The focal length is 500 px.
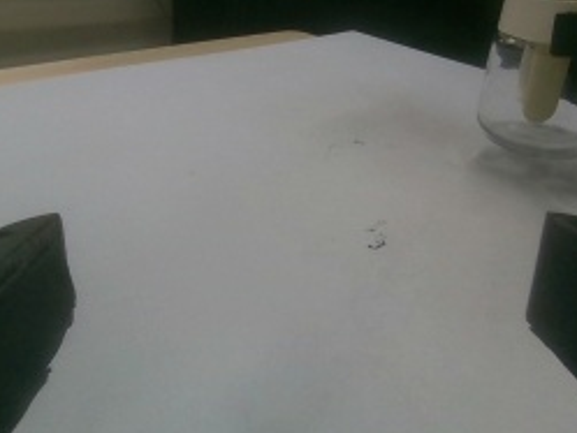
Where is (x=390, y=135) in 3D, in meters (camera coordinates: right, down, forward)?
(0.077, -0.063, 0.394)

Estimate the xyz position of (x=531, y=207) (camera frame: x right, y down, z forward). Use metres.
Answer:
(0.150, -0.006, 0.325)

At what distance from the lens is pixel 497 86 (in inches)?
12.86

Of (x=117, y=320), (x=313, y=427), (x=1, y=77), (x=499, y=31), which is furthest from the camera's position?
(x=1, y=77)

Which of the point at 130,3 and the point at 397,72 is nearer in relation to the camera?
the point at 397,72

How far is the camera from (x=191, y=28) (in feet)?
5.501

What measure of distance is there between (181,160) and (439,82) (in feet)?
1.100

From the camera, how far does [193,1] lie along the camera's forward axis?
1637mm

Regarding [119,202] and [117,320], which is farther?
[119,202]

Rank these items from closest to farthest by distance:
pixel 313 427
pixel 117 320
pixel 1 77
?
pixel 313 427 → pixel 117 320 → pixel 1 77

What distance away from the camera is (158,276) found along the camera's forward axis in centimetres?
21.9

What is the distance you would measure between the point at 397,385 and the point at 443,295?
0.063 m

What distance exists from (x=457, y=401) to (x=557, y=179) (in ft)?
0.782

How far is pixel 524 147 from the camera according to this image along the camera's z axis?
32.7 centimetres

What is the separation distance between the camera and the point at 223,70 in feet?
1.535

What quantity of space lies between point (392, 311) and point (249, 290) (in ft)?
0.206

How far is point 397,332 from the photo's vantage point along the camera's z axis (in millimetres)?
213

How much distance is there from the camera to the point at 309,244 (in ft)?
0.847

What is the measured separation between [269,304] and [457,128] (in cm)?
28.1

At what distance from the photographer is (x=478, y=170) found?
364 mm

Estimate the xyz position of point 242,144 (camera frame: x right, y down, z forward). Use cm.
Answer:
(-3.3, -4.9, 34.3)

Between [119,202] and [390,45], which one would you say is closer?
[119,202]

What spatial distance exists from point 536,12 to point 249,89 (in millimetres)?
225
